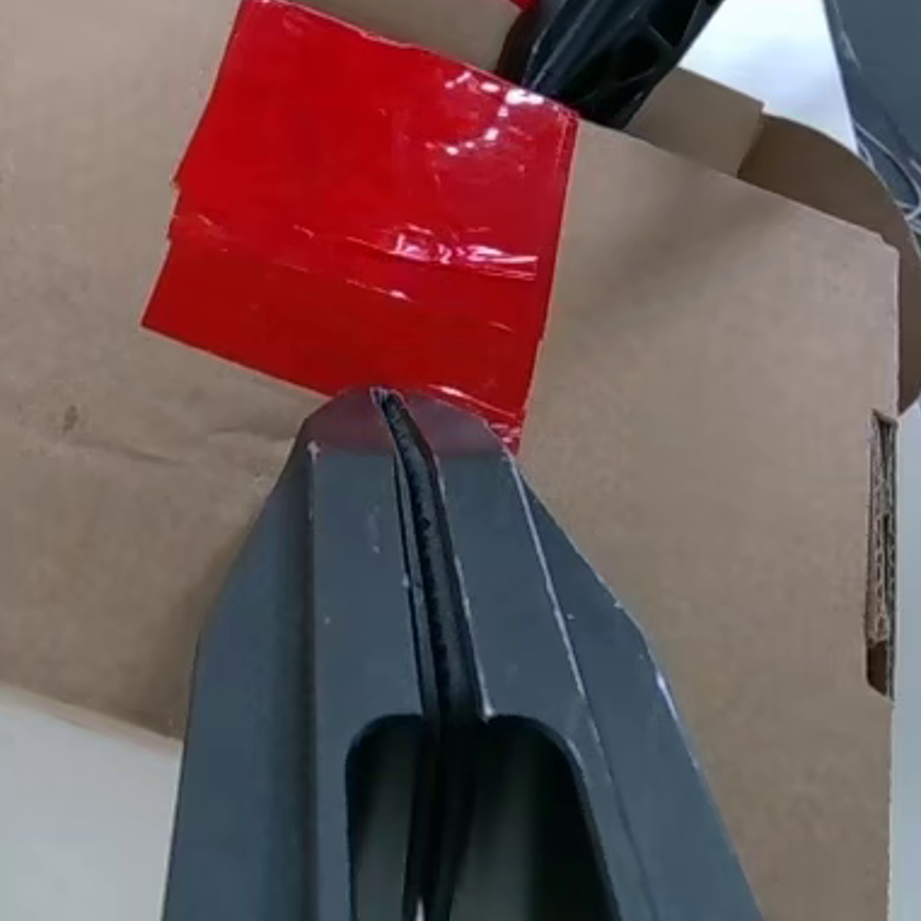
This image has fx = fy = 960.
Along the camera's viewing axis, the tape is 116 millimeters out.
A gripper closing on the tape needs an opening of about 48 millimeters.
